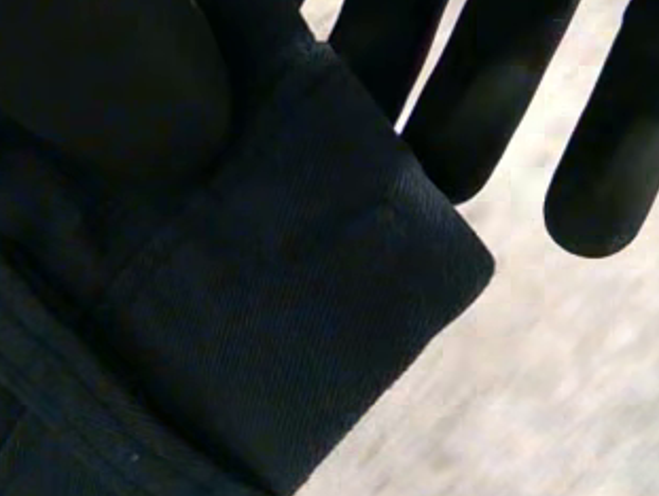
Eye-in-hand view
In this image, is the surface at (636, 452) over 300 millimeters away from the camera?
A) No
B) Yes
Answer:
B
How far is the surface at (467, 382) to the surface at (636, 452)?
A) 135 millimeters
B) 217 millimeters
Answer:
A
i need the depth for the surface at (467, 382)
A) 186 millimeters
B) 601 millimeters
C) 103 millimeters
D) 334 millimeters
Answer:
B
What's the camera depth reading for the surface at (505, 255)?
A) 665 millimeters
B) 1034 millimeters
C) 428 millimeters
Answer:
A
